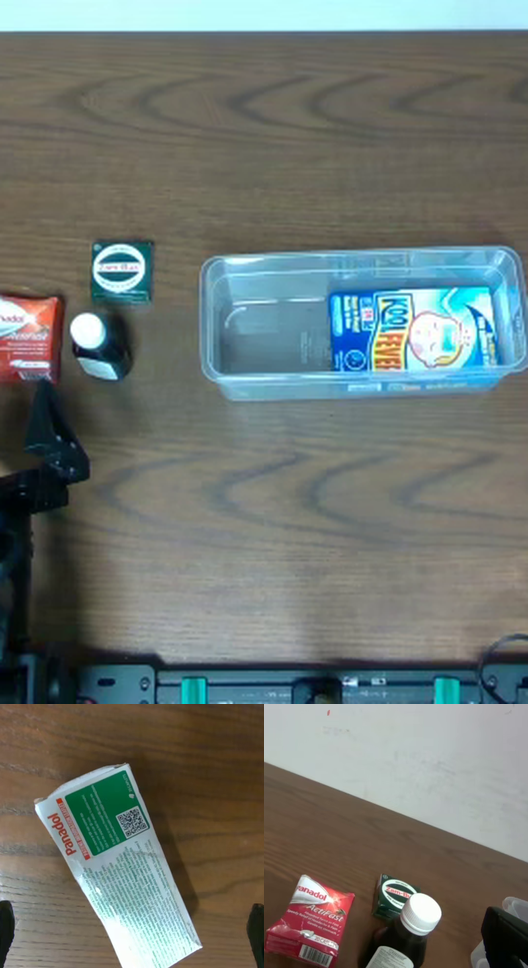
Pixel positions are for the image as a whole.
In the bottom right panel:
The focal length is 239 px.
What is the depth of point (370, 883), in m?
0.370
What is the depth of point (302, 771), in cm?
62.6
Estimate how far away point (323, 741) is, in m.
0.584
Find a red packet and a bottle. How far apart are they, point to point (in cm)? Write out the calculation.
Red packet: pixel (314, 919), depth ~ 24.1 cm
Bottle: pixel (410, 931), depth ~ 19.5 cm
Offset across the image ~ 8.9 cm
Depth offset = 24.1 - 19.5 = 4.6 cm
Distance = sqrt(offset across the image**2 + depth offset**2) = sqrt(8.9**2 + 4.6**2) = 10.0 cm
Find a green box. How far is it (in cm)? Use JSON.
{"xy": [395, 896], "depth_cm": 32.6}
